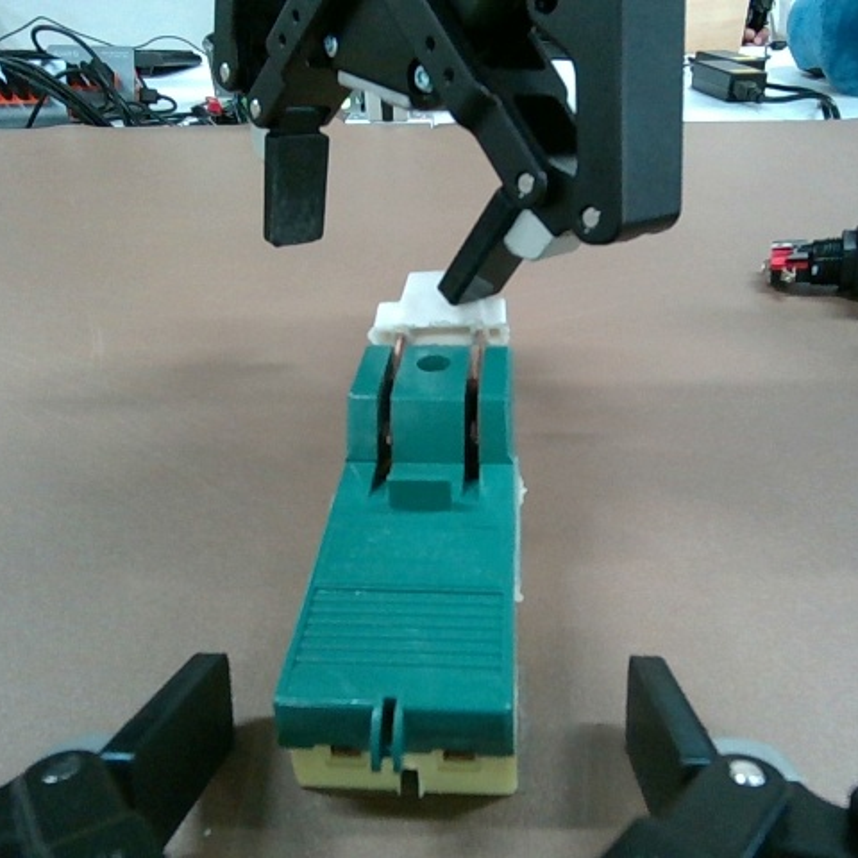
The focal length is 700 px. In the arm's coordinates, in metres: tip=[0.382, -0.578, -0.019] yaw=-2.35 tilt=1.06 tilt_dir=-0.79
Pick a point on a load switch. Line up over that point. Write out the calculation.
Load switch: at (408, 590)
Going straight down, the gripper lands at: (426, 698)
Offset right in the picture ~ -0.001 m
Offset up in the picture ~ -0.003 m
Picture right, in the arm's axes = (cos(yaw), sin(yaw)) = (cos(-2.35), sin(-2.35)) = (-0.703, -0.711)
Picture up, in the arm's axes = (-sin(yaw), cos(yaw)) = (0.711, -0.703)
Move = offset right * picture right + offset up * picture up = -0.001 * (-0.703, -0.711) + (-0.003) * (0.711, -0.703) = (-0.001, 0.003) m
Target = tip + move = (0.382, -0.578) + (-0.001, 0.003) = (0.381, -0.575) m
Distance to move = sqrt((-0.001)**2 + 0.003**2) = 0.003 m
Lined up to begin with (within 0.02 m)? 0.003 < 0.02, so yes
